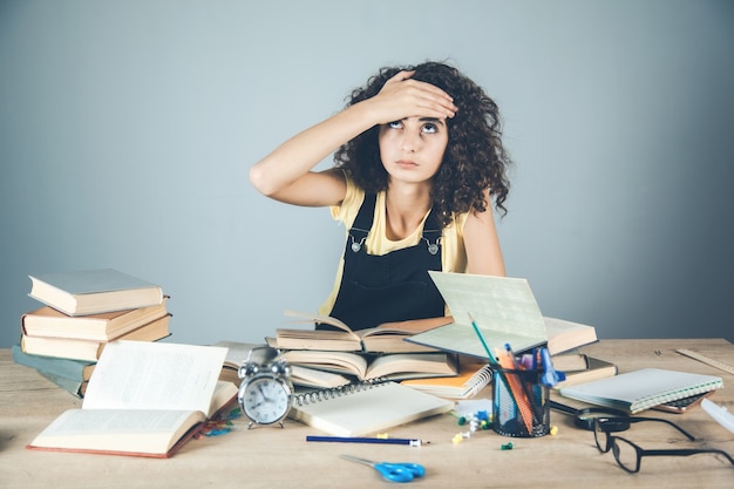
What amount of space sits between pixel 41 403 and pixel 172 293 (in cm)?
161

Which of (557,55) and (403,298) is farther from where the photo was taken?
(557,55)

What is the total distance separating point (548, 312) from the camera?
10.1 feet

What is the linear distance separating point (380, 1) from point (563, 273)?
1285 mm

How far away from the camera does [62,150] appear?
2.89 meters

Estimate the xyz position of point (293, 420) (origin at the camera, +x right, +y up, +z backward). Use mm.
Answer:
(-125, -301, -1306)

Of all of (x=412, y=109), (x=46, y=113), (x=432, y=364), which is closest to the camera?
(x=432, y=364)

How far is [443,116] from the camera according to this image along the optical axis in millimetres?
2113

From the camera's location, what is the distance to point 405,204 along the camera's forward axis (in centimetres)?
235

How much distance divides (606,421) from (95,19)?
2.42 metres

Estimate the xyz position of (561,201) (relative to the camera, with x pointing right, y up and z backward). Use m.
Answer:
(0.76, 0.17, -3.00)

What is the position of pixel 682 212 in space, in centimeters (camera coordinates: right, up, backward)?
(124, 12, -300)

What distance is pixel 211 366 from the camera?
137 cm

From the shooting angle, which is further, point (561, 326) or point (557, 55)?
point (557, 55)

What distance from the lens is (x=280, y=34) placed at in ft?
9.61

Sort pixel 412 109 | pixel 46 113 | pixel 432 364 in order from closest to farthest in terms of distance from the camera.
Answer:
pixel 432 364, pixel 412 109, pixel 46 113

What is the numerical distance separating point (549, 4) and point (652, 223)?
0.95 m

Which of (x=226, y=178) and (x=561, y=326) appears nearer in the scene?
(x=561, y=326)

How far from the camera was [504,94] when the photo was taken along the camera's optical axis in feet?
9.64

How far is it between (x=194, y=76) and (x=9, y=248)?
96cm

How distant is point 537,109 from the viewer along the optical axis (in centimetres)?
295

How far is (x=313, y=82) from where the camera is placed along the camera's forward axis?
2.95 meters

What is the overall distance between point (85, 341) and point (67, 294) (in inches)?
4.3
